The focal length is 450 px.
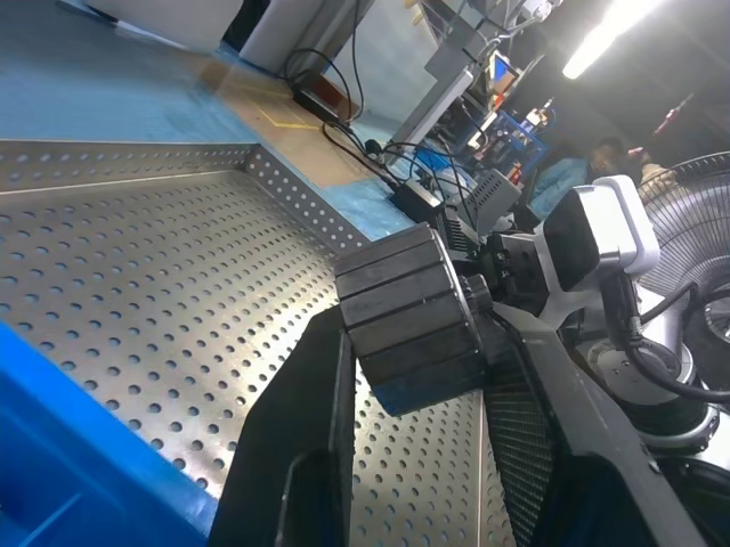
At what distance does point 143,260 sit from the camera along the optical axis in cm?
30.2

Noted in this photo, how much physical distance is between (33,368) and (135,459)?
0.045 meters

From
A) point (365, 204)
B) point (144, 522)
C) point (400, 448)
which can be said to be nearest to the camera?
point (144, 522)

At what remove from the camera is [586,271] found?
0.197 m

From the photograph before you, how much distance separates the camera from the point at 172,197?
0.385m

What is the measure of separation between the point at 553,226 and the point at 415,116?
863 mm

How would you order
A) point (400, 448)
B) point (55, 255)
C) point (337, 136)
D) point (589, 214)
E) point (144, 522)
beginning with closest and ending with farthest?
point (144, 522) → point (589, 214) → point (55, 255) → point (400, 448) → point (337, 136)

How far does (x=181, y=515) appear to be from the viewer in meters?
0.138

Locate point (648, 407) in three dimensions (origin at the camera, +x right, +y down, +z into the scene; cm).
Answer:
(20.0, 9.1, 31.0)

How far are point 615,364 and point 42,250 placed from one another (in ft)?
1.214

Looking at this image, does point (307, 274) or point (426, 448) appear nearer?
point (426, 448)

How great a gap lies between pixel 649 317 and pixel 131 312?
321mm

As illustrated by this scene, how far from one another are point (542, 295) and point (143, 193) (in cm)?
31.2

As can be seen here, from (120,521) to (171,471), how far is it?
0.071 ft

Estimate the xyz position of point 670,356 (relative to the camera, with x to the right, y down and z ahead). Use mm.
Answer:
(199, 51, 287)

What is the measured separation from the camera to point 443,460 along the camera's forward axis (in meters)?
0.352

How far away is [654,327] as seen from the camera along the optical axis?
0.965 feet

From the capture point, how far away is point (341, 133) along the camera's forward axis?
105.8 centimetres

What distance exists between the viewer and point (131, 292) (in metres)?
0.275

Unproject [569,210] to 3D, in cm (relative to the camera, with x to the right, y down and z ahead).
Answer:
(9.6, -3.2, 20.7)

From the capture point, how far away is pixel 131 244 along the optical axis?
0.307m

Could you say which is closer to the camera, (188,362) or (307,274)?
(188,362)
